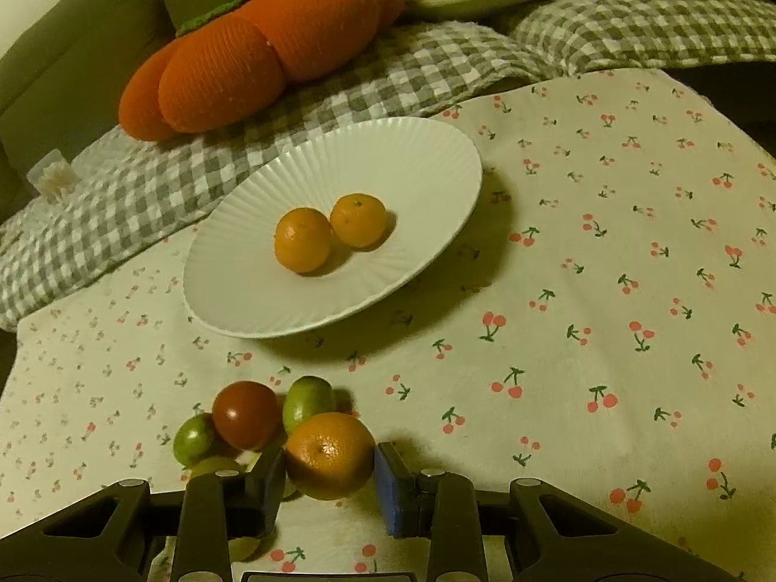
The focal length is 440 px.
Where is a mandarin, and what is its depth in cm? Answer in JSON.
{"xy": [330, 455], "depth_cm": 13.1}
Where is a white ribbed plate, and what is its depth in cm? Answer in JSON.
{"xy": [423, 136], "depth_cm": 27.6}
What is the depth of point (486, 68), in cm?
30.2
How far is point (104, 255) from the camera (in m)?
0.43
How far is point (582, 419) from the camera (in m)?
0.16
